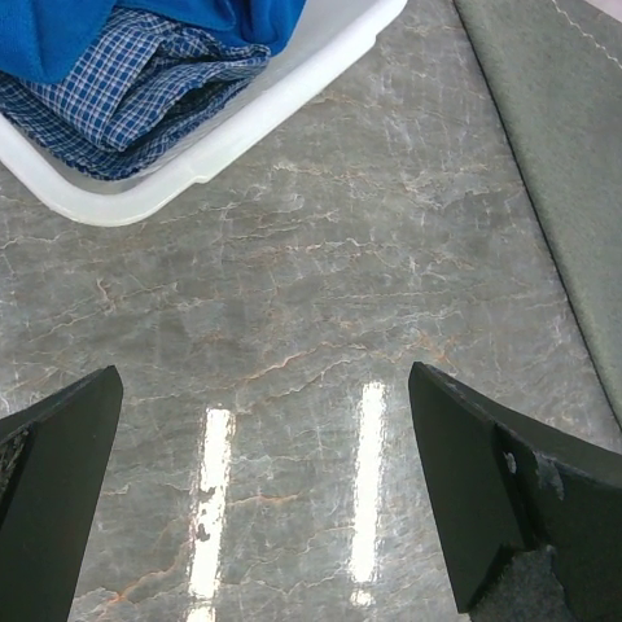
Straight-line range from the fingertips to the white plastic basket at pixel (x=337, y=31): 233 millimetres.
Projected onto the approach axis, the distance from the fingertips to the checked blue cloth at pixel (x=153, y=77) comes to 194 millimetres.
